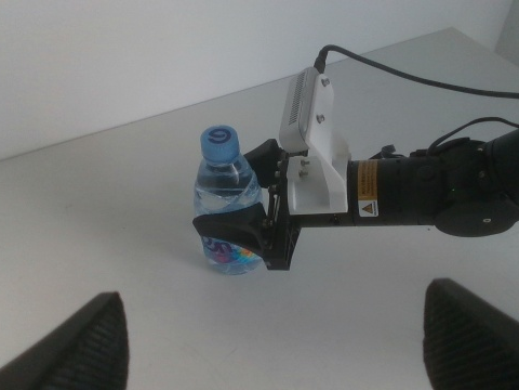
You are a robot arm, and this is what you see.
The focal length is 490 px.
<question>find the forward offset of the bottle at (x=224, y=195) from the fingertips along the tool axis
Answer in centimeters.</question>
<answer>29.0 cm</answer>
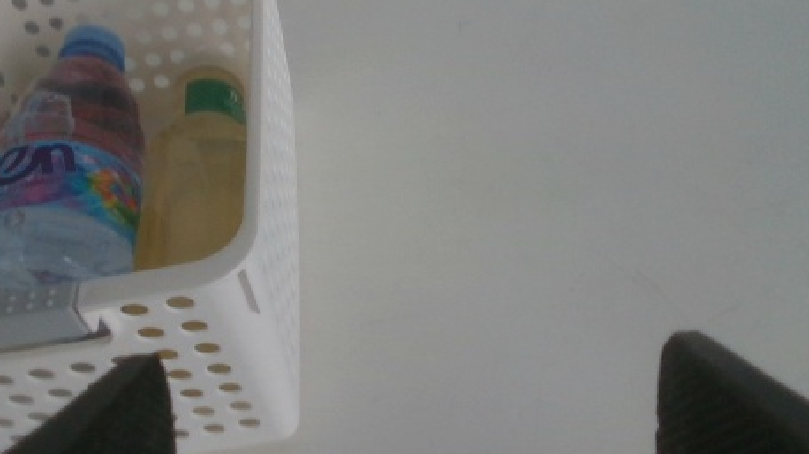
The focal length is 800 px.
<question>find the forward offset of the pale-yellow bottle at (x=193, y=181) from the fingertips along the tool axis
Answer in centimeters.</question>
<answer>27.8 cm</answer>
